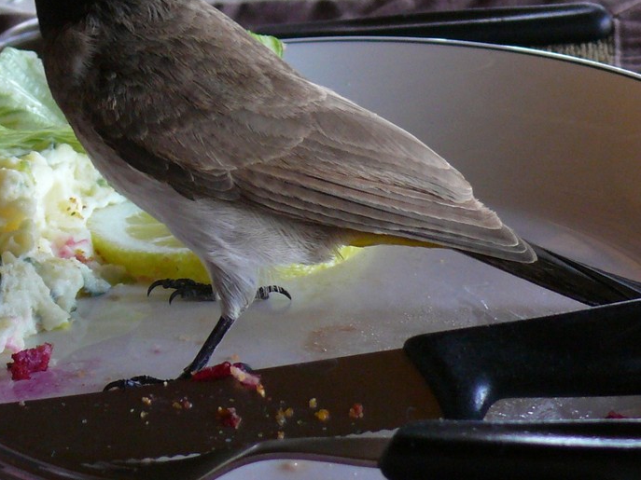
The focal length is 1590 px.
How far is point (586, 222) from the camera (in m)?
0.401
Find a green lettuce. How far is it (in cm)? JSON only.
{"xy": [15, 113], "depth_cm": 41.7}
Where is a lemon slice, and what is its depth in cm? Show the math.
Pixel: (158, 247)
Opposite edges: (90, 234), (354, 253)
Apparent size = √((354 − 90)² + (253 − 234)²) = 265 px
Real size ≈ 6.4 cm
Depth = focal length × real size ÷ apparent size = 1590 × 6.4 ÷ 265 = 38.4 cm
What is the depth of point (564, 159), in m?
0.412
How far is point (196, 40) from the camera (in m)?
0.359
